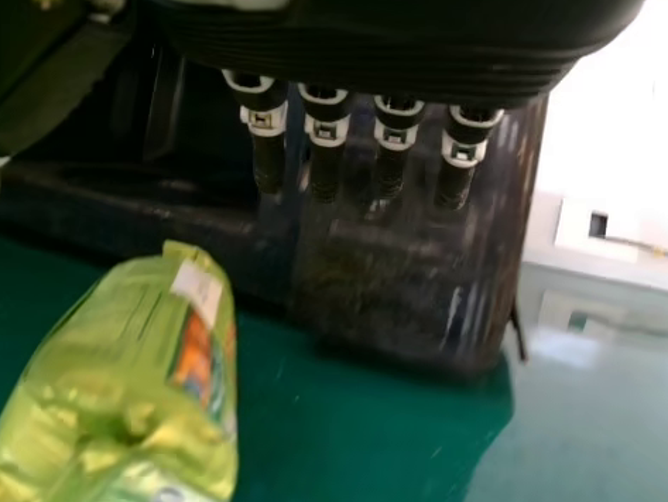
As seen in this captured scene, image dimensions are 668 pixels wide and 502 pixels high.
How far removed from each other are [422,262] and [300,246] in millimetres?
57

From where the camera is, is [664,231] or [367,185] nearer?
[367,185]

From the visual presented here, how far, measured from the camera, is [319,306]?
0.244 meters

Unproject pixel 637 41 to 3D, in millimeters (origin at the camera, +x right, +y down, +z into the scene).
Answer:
(426, -293, 631)

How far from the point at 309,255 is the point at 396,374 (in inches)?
2.71

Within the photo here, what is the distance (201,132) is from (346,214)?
41.4 centimetres

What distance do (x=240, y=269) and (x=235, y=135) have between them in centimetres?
34.1

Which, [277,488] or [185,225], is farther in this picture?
[185,225]

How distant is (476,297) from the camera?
0.224 m

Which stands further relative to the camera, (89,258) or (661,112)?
(661,112)

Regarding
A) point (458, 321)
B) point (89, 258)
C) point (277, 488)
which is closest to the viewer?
point (277, 488)

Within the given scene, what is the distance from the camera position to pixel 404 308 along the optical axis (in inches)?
9.17

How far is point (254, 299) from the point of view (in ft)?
0.913

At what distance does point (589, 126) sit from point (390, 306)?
598mm

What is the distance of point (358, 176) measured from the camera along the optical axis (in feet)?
0.760

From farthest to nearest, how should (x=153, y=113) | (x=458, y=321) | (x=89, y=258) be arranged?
(x=153, y=113) → (x=89, y=258) → (x=458, y=321)

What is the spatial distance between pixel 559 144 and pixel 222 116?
469 mm

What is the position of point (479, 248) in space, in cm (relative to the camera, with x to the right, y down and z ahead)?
(6.3, -0.1, 22.1)

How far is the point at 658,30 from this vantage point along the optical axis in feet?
2.020

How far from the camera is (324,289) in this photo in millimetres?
243

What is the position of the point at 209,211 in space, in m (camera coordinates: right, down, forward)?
(-0.069, -0.021, 0.288)

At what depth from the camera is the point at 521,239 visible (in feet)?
0.737

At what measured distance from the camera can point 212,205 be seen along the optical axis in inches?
11.80
